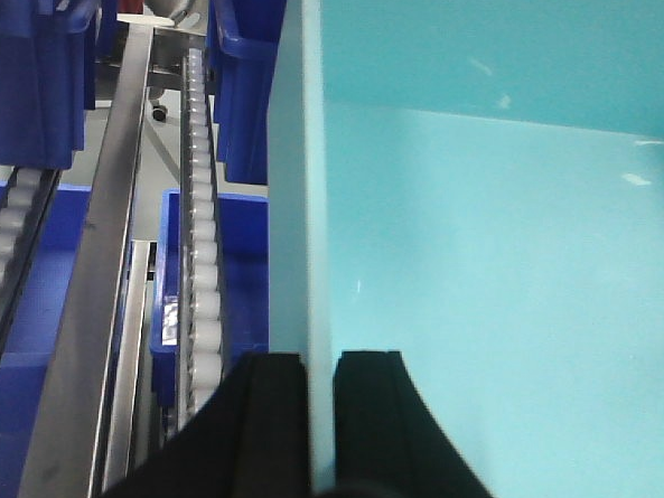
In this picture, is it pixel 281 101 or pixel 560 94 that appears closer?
pixel 281 101

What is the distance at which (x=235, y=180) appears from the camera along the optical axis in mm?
626

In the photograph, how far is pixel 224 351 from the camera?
0.42 meters

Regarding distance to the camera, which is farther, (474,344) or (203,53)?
(203,53)

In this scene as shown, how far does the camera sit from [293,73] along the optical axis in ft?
0.56

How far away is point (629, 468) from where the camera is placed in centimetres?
22.5

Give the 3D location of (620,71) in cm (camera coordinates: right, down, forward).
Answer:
(12.1, -7.5, 23.8)

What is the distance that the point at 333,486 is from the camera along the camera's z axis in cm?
8.1

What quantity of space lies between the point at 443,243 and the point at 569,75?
0.291 ft

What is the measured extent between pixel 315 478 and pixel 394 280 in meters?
0.15

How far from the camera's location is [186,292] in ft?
1.57

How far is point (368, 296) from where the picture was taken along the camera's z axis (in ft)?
0.74

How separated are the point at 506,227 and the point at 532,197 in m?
0.02

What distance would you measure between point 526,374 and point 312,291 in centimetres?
14.2

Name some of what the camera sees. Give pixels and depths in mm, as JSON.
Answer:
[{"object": "light-blue bin", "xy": [492, 265], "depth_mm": 232}]

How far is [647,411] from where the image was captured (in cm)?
23.1

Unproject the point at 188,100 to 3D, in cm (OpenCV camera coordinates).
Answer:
(-20.2, -21.0, 77.1)

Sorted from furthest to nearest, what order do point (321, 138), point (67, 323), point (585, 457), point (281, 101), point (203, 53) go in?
point (203, 53), point (67, 323), point (585, 457), point (281, 101), point (321, 138)
